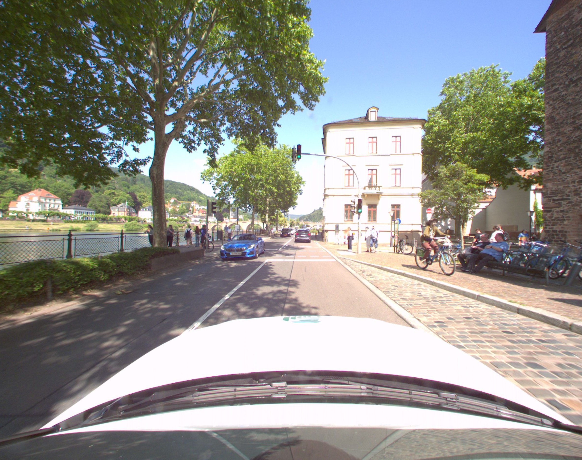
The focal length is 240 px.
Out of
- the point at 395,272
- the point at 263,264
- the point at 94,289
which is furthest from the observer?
the point at 263,264

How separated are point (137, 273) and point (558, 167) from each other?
21.7m

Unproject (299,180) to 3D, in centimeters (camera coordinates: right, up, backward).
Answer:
(118, 675, -3267)

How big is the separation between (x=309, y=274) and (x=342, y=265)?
7.49ft

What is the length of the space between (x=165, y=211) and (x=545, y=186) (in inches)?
843

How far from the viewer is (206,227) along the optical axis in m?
14.9

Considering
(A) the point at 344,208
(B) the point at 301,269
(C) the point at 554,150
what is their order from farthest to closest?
(A) the point at 344,208 > (C) the point at 554,150 > (B) the point at 301,269

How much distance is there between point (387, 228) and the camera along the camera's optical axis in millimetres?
27058

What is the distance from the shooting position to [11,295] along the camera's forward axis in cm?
462

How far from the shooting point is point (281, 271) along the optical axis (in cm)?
857

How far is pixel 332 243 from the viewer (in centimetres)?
2764

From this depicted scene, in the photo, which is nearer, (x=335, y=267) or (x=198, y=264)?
(x=335, y=267)

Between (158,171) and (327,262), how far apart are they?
847 cm

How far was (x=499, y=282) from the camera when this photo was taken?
579 centimetres

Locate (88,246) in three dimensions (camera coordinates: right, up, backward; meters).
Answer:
(-9.08, -0.73, -10.99)

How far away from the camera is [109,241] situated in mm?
12009

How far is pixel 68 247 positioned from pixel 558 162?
25.2 meters

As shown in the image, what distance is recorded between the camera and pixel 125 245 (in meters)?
13.2

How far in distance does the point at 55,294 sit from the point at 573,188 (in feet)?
72.9

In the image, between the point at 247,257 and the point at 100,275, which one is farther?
the point at 247,257

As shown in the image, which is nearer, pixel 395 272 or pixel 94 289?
pixel 94 289

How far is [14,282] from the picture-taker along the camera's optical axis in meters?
4.65

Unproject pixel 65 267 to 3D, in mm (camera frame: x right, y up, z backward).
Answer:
(-5126, -845, -5577)
